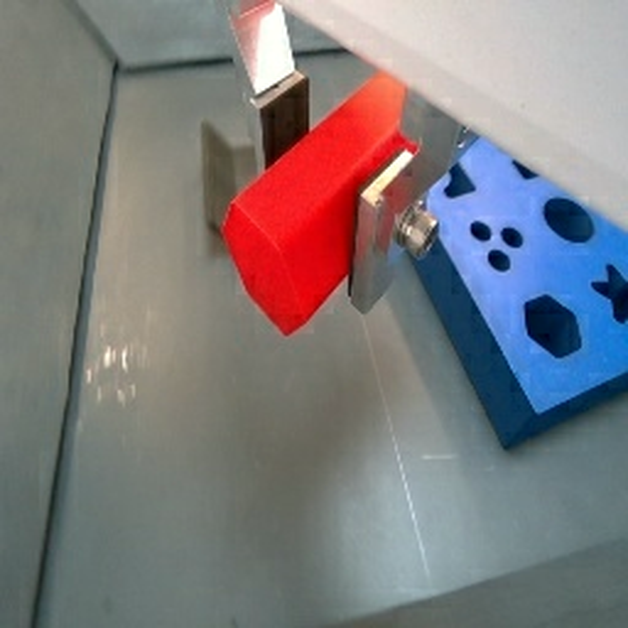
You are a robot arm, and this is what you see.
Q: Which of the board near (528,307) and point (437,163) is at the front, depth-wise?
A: point (437,163)
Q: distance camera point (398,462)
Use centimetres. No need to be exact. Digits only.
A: 29
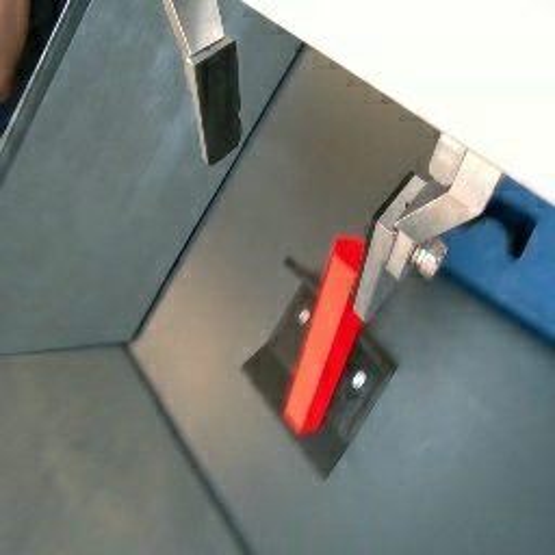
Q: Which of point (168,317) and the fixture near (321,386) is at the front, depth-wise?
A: fixture near (321,386)
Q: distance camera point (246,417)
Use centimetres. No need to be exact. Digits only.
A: 40
